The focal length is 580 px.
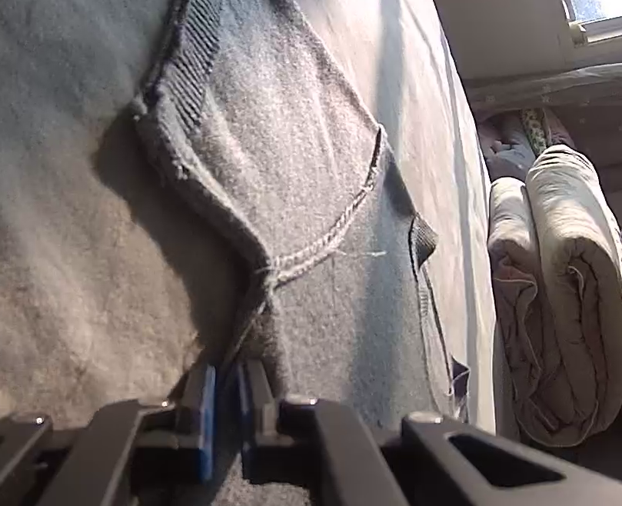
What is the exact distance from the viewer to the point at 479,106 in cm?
224.5

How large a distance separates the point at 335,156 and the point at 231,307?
13.8cm

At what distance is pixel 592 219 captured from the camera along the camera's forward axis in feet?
3.463

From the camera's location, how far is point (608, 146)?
226.3 cm

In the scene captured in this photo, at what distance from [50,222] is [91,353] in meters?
0.029

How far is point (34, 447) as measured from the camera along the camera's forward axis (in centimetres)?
7.7

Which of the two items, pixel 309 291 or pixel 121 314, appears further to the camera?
pixel 309 291

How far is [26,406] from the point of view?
95mm

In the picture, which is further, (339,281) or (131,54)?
(339,281)

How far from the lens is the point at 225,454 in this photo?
14.6 centimetres

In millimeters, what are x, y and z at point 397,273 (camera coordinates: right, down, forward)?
(56, 13, 368)

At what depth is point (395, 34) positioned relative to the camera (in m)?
0.591

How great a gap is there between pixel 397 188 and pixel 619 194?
2.308 metres

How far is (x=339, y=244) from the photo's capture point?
0.871 feet

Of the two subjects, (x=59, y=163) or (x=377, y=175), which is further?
(x=377, y=175)

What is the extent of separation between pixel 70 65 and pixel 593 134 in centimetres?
252.2

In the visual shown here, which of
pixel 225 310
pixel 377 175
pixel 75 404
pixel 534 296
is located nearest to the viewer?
pixel 75 404

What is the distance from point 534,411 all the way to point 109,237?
119.0 centimetres

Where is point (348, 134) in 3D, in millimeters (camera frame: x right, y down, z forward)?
(22, -65, 314)

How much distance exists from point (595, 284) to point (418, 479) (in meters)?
1.062

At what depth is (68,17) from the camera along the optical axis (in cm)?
12.2

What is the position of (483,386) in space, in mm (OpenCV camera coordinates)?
(229, 173, 719)

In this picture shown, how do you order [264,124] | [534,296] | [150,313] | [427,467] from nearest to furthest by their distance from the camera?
1. [427,467]
2. [150,313]
3. [264,124]
4. [534,296]
